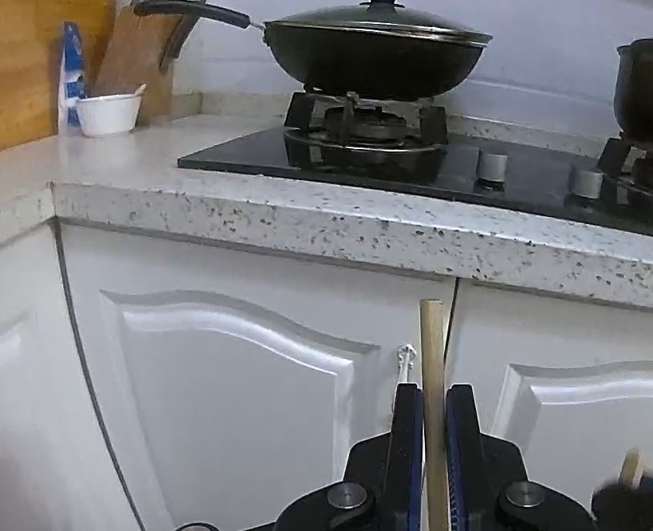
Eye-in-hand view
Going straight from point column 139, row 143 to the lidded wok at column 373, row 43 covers 35 cm.
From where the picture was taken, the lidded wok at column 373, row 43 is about 54 cm away.
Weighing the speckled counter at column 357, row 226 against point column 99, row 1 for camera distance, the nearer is the speckled counter at column 357, row 226.
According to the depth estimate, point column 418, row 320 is 43 cm from the camera.
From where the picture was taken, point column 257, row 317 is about 48 cm away.
